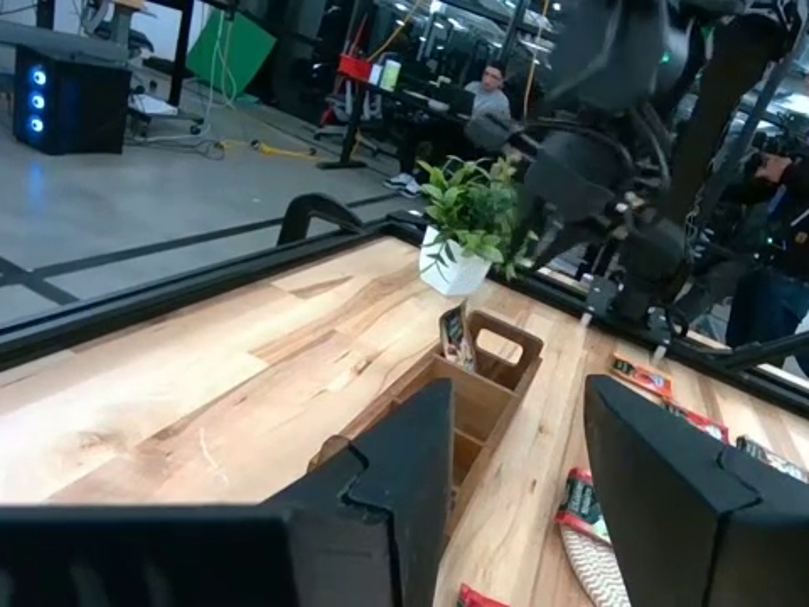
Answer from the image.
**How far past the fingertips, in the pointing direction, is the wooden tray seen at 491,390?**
0.259 m

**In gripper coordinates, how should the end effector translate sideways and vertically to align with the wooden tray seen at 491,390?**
right: 0.002 m, down: 0.135 m

